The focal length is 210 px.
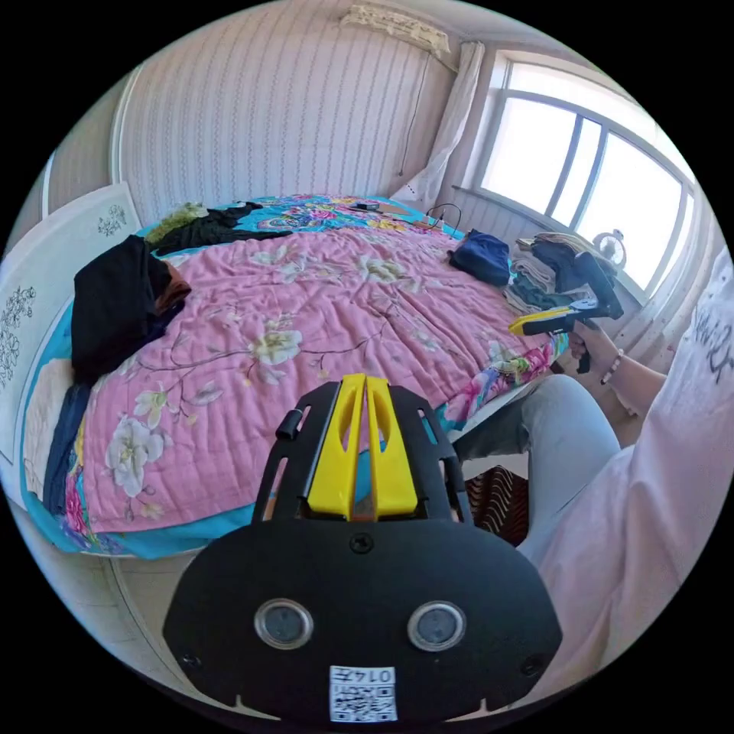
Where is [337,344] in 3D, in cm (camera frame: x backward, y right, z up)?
(-39.7, -6.2, 5.6)

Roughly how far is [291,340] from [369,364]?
0.151 metres

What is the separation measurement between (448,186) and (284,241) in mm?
2060

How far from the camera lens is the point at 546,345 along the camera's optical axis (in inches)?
22.69

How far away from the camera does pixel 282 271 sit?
0.532 metres

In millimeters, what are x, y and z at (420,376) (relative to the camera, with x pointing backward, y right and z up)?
(-386, 90, -4)

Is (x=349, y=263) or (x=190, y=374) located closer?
(x=190, y=374)

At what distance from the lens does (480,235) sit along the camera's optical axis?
826 millimetres

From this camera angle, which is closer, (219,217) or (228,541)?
(228,541)

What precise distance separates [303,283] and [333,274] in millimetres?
102

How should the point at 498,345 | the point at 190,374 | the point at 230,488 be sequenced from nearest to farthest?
the point at 230,488
the point at 190,374
the point at 498,345

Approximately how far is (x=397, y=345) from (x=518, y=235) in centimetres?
187.7

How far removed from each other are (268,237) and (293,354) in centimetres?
66.8

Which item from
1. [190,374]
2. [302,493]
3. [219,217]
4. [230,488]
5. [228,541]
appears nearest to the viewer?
[228,541]

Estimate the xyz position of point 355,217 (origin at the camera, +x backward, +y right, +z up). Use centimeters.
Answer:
(-104.3, -8.9, 89.8)

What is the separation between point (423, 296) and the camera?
555 mm

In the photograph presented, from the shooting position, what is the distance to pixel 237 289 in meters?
0.447

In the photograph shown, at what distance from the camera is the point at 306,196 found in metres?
1.402

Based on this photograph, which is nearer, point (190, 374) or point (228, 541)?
point (228, 541)

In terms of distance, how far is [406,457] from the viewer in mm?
75

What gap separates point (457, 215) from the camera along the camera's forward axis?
1.721 meters

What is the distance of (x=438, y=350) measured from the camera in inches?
17.02

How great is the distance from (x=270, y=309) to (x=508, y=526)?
2.052 ft
